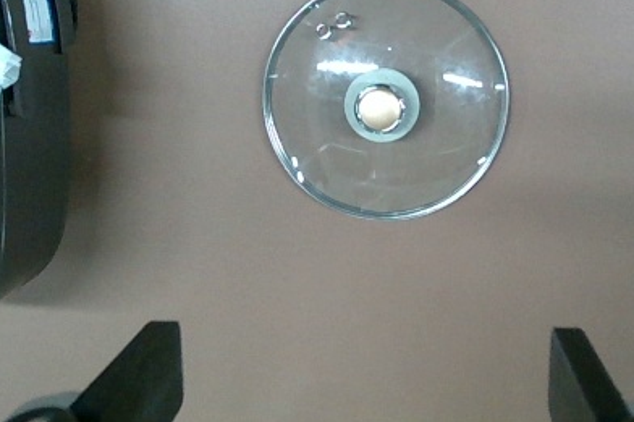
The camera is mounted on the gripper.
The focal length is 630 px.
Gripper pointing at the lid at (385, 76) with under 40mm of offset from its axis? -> No
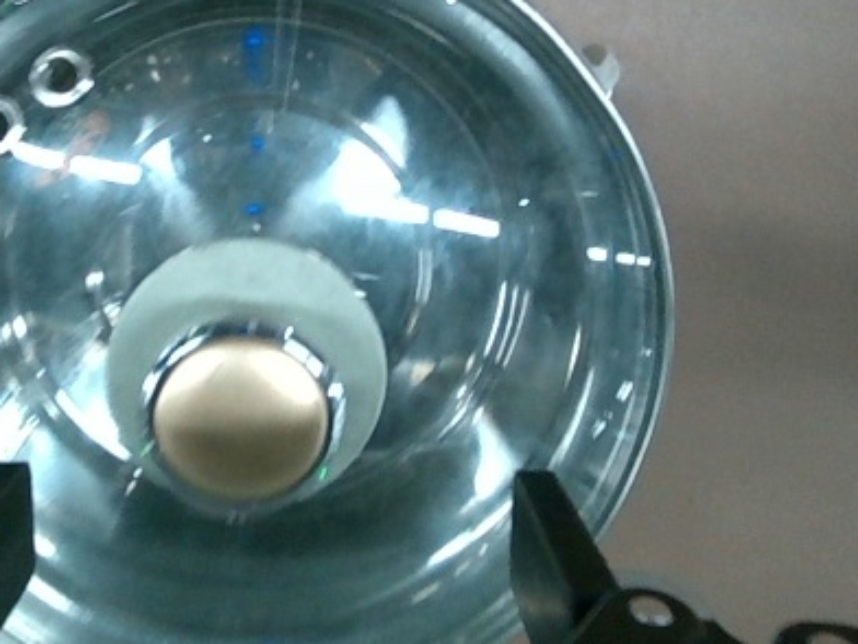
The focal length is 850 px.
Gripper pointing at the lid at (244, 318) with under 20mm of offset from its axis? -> No
